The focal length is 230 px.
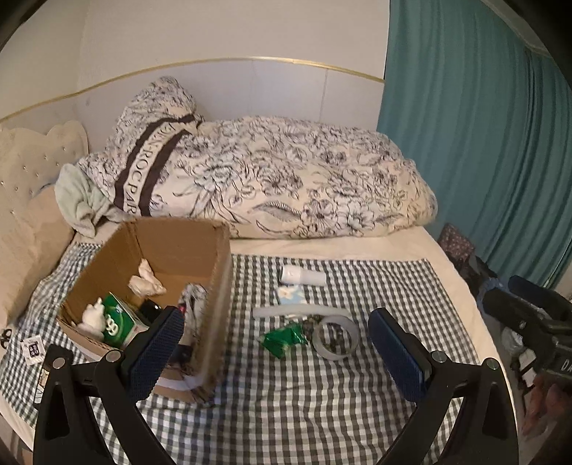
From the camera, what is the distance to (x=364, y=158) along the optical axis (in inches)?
28.35

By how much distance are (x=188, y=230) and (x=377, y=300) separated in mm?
418

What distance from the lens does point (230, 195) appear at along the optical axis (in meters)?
0.549

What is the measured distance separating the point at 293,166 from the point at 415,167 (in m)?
0.526

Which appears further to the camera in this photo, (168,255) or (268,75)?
(268,75)

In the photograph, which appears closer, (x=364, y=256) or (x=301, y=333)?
(x=301, y=333)

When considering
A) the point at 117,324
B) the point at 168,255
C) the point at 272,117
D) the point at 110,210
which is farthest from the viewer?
the point at 272,117

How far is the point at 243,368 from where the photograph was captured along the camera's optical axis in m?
0.310

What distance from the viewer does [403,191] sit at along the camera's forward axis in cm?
68.9

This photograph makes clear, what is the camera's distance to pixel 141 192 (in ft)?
1.619

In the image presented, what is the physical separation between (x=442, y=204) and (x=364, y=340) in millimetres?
1580

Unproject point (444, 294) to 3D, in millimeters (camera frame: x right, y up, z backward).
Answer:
(405, -150, -454)

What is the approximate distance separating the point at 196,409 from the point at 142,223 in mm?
352

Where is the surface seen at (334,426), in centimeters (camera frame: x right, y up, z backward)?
(7.8, -28.7, -23.9)

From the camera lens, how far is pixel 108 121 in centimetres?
102.4

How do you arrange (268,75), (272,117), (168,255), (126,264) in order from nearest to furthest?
(126,264) → (168,255) → (272,117) → (268,75)

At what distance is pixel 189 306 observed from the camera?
343 mm

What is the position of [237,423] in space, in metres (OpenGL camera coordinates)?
(-0.067, -0.274, -0.232)

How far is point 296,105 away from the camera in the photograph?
1079 mm

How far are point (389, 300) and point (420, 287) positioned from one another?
11.4 cm

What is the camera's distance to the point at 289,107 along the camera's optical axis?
1.086m

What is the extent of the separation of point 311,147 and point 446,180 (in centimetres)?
124.2

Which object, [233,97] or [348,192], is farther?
[233,97]
